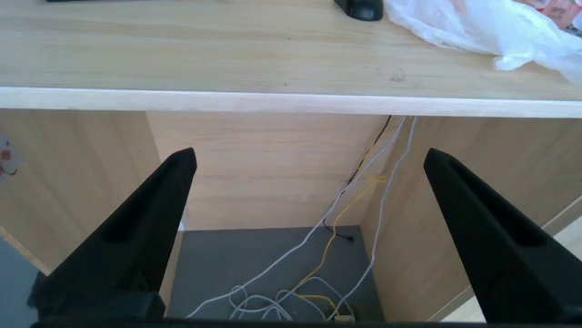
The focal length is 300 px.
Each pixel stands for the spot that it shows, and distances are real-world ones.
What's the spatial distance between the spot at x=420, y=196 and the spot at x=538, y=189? 13.1in
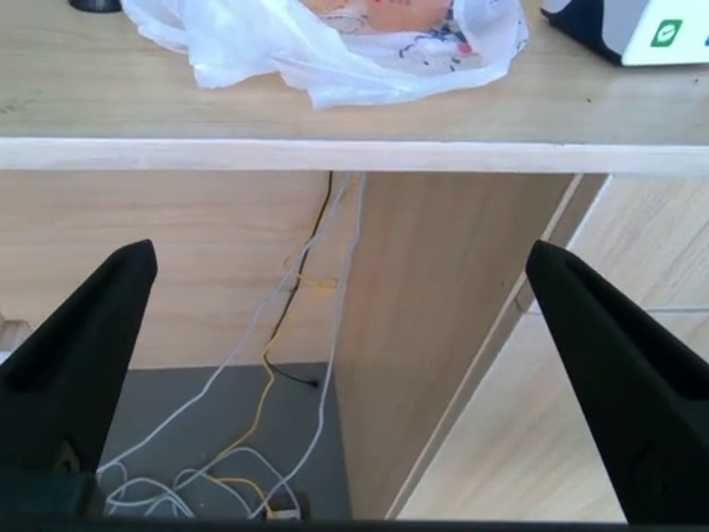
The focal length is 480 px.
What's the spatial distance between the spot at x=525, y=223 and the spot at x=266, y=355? 35.7in
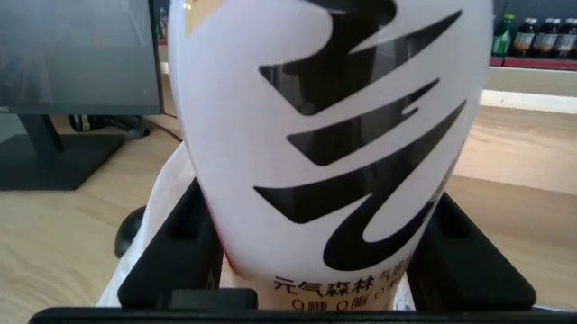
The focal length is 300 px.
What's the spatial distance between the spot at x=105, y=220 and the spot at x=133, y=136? 8.8in
